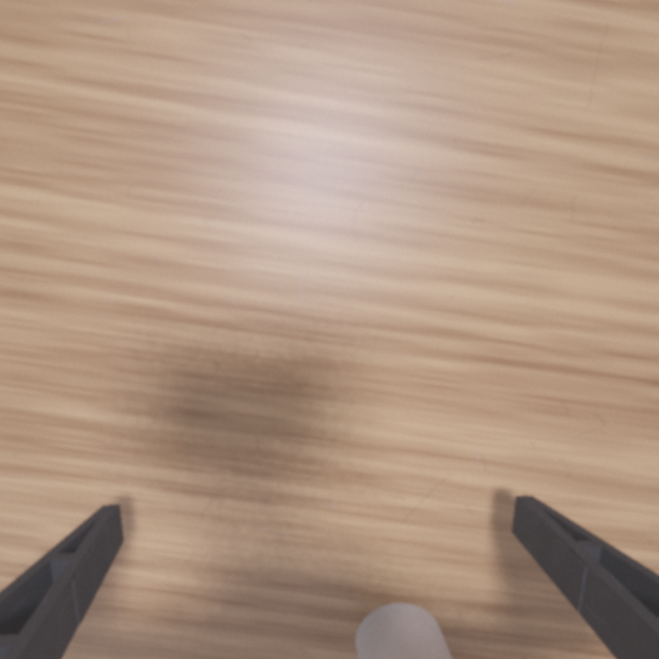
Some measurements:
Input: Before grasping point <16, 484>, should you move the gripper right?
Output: No.
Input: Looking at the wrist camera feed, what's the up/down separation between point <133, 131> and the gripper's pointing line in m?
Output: up: 0.100
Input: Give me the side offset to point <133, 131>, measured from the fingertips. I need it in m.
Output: left: 0.048
